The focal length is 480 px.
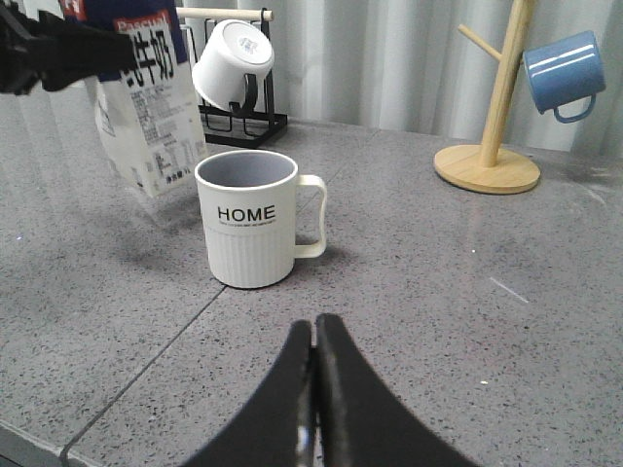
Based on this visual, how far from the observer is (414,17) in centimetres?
70.7

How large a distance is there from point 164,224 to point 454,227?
11.83 inches

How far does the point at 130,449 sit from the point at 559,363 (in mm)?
284

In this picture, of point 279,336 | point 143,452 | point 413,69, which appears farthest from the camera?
point 413,69

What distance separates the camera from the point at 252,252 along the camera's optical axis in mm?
384

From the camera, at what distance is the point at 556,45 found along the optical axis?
52.1 cm

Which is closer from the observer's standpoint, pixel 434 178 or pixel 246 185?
pixel 246 185

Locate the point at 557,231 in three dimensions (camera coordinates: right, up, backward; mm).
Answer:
(255, -9, -495)

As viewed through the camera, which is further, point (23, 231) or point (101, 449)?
point (23, 231)

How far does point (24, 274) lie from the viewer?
42.0 centimetres

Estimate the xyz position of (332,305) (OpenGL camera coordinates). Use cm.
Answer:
(1.9, -6.8, -38.7)

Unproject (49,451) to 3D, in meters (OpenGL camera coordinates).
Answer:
(-0.148, -0.131, -0.276)

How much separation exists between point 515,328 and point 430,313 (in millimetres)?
63

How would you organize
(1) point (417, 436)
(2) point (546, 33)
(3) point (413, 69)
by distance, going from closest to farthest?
(1) point (417, 436)
(2) point (546, 33)
(3) point (413, 69)

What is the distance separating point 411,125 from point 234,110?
1.002 feet

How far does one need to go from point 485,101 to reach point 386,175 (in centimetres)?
23.1

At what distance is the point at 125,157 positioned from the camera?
1.403 feet

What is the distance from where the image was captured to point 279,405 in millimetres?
77

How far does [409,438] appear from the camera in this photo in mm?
66

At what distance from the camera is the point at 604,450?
0.912 feet

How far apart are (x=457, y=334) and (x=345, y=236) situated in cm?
15.7

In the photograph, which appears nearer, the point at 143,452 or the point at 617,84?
the point at 143,452

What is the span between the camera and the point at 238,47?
1.979 ft
